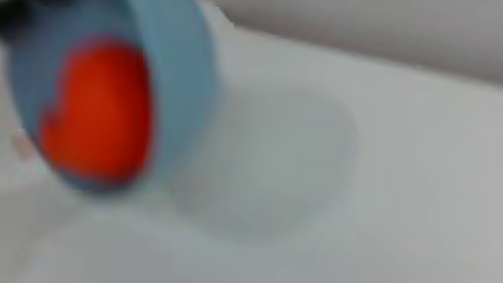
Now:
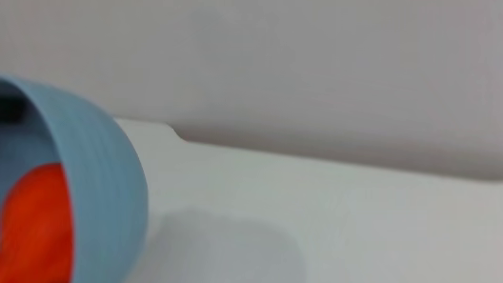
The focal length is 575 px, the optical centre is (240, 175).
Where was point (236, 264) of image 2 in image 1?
[307, 191]
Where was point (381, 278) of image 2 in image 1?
[470, 222]
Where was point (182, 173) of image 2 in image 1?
[239, 72]
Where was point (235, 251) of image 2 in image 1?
[305, 175]
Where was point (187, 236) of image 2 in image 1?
[250, 152]
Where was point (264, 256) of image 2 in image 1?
[338, 185]
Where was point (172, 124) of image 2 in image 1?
[223, 5]
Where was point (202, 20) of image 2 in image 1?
out of view
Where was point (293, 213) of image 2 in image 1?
[370, 135]
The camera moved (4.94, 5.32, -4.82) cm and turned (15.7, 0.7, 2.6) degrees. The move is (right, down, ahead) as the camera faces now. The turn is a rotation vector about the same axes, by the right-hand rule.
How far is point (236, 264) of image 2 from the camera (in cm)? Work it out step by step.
In image 1: (307, 191)
Lens distortion: small
With the camera's turn undone = (307, 191) rotated by (-15.7, -0.7, -2.6) degrees = (307, 351)
Disparity in y = 351 - 264 = 87 px
Pixels from centre = 351 - 175 = 176 px
Depth = (focal length * move down - pixels from centre * move ahead) / disparity = (575 * 5.32 - 176 * (-4.82)) / 87 = (3059 - (-848.32)) / 87 = 3907.32 / 87 = 44.9 cm
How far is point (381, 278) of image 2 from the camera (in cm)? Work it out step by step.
In image 1: (470, 222)
Lens distortion: small
With the camera's turn undone = (470, 222) rotated by (-15.7, -0.7, -2.6) degrees = (481, 376)
Disparity in x = 481 - 381 = 100 px
Pixels from centre = 481 - 240 = 241 px
Depth = (focal length * move right - pixels from centre * move ahead) / disparity = (575 * 4.94 - 241 * (-4.82)) / 100 = (2840.5 - (-1161.62)) / 100 = 4002.12 / 100 = 40.0 cm
